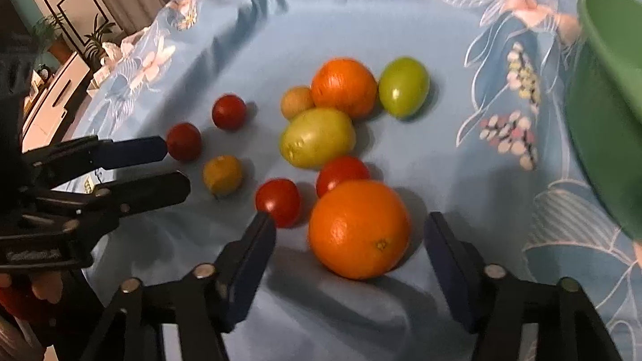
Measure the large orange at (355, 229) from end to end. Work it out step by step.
Actual size ~ 4.3 cm
Edge pixels: (308, 229), (410, 229)
Size in pixels = 410 - 308 = 102 px
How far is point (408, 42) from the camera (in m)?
0.227
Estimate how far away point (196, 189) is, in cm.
17.6
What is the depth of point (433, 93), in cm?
19.0
